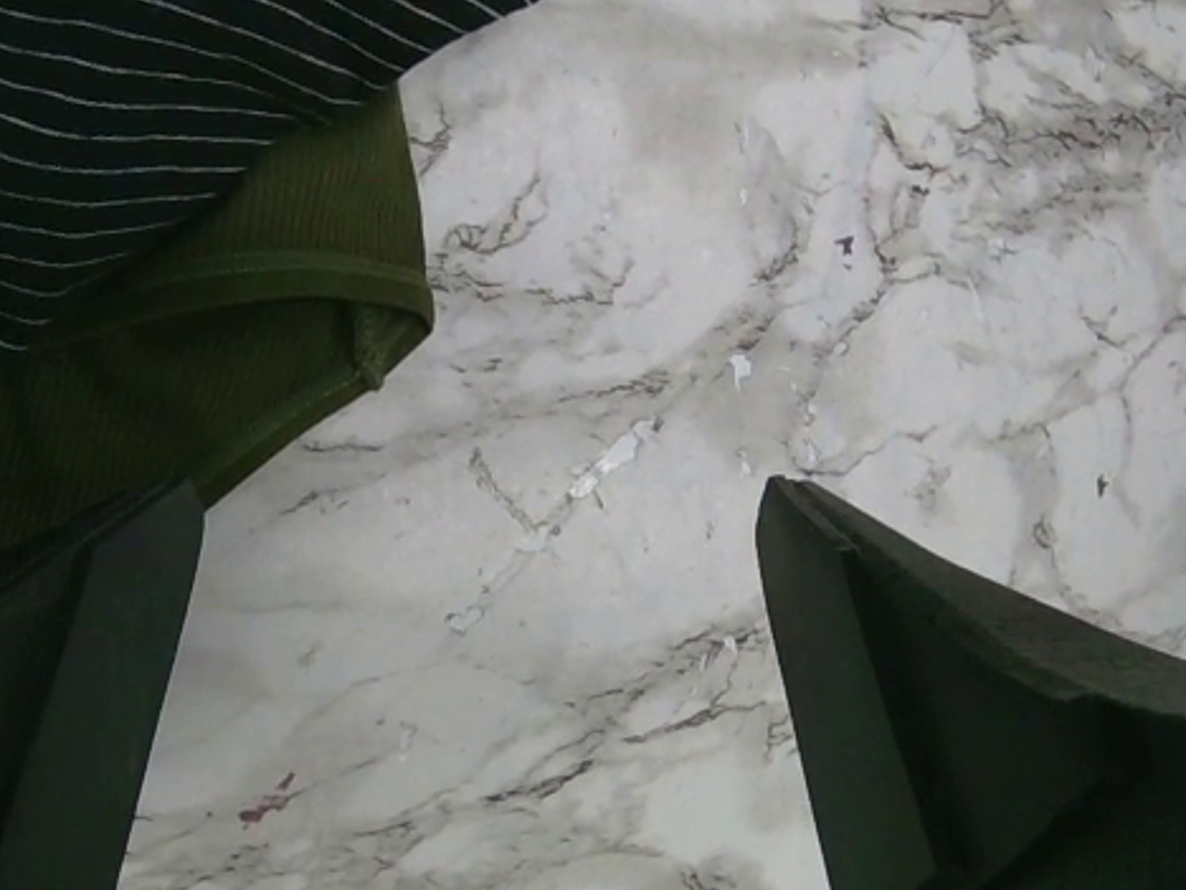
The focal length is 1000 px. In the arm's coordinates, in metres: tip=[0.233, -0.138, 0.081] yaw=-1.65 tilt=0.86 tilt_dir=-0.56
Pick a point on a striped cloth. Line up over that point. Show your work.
Striped cloth: pixel (19, 3)
Spot straight below the gripper: (332, 427)
Error right in the picture ≈ -0.058 m
Error up in the picture ≈ 0.071 m
Picture right, in the arm's axes = (cos(yaw), sin(yaw)) = (cos(-1.65), sin(-1.65)) = (-0.079, -0.997)
Picture up, in the arm's axes = (-sin(yaw), cos(yaw)) = (0.997, -0.079)
Move = error right * picture right + error up * picture up = -0.058 * (-0.079, -0.997) + 0.071 * (0.997, -0.079) = (0.075, 0.052) m
Goal = tip + move = (0.233, -0.138) + (0.075, 0.052) = (0.308, -0.086) m
Distance to move = sqrt(0.075^2 + 0.052^2) = 0.091 m
Lined up before the move (within 0.02 m)? 0.091 >= 0.02, so no
